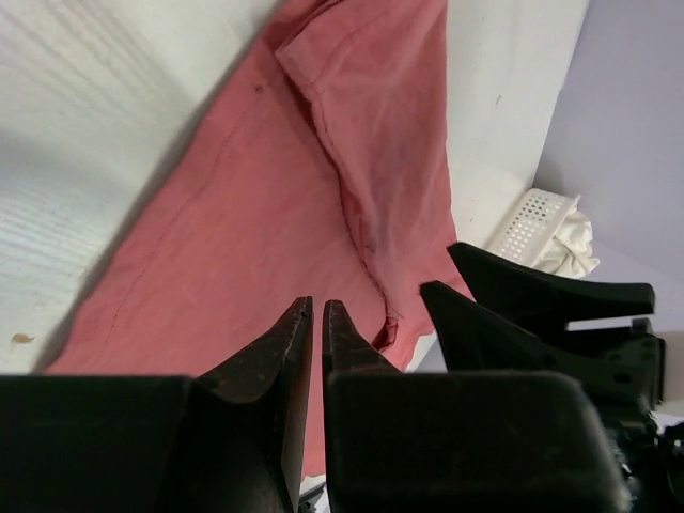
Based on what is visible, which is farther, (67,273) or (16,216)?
(67,273)

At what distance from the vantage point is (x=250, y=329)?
265 millimetres

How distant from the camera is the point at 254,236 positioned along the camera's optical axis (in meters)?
0.216

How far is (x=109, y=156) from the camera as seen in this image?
136 mm

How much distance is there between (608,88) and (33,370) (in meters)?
0.719

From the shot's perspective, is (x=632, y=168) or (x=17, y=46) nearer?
(x=17, y=46)

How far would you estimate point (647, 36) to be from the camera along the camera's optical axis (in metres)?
0.497

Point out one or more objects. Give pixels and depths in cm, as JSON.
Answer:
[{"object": "rose cloth", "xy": [245, 202], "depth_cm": 19.6}]

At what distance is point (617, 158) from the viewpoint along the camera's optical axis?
68.5cm

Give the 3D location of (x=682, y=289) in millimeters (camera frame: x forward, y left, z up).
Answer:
(849, -713, -58)

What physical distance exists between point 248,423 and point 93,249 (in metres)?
0.129

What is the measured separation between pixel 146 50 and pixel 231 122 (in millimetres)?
42

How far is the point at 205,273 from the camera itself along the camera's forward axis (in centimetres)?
20.1

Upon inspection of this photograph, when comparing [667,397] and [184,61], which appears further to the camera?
[667,397]

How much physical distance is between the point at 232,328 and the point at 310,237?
0.236ft

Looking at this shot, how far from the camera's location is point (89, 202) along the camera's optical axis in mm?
139

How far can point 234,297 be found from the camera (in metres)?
0.232

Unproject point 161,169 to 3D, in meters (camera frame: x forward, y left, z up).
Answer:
(0.154, 0.063, 0.034)
